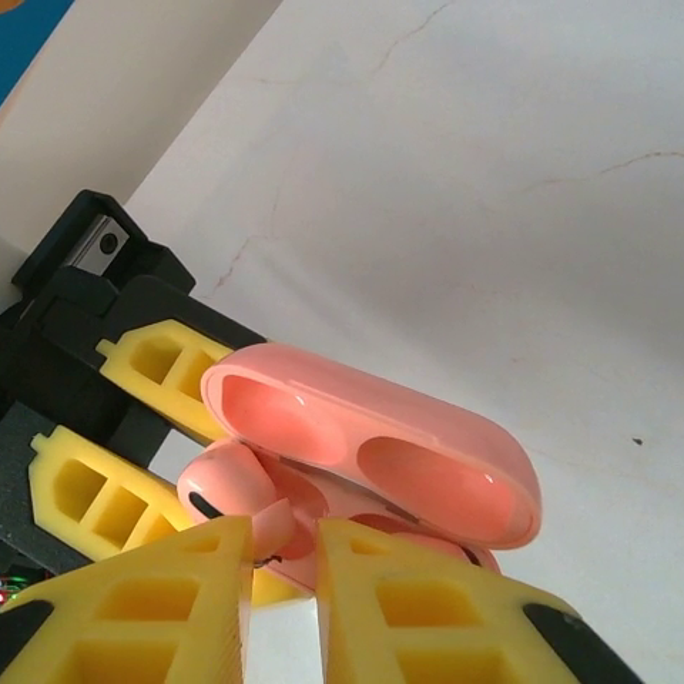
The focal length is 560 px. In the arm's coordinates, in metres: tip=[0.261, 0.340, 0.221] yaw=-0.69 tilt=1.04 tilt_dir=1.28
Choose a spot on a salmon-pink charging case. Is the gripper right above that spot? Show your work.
Salmon-pink charging case: at (352, 445)
Where the gripper would land: (285, 542)
Gap right in the image ≈ 0.013 m
Gap up in the image ≈ 0.014 m
Image right, in the arm's axes = (cos(yaw), sin(yaw)) = (cos(-0.69), sin(-0.69)) = (0.771, -0.637)
Image up, in the arm's axes = (-sin(yaw), cos(yaw)) = (0.637, 0.771)
Move = gap right * image right + gap up * image up = 0.013 * (0.771, -0.637) + 0.014 * (0.637, 0.771) = (0.019, 0.003) m
Goal = tip + move = (0.261, 0.340) + (0.019, 0.003) = (0.280, 0.343) m
Length of the move = sqrt(0.019^2 + 0.003^2) = 0.019 m
Lined up (within 0.02 m)? 0.019 < 0.02, so yes
